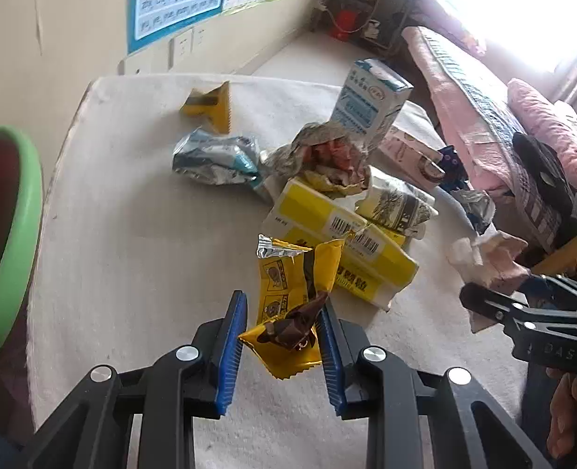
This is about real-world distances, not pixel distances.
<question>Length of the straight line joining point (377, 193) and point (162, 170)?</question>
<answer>18.2cm</answer>
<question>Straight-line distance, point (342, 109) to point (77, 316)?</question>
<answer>28.5cm</answer>
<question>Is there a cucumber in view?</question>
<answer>no</answer>
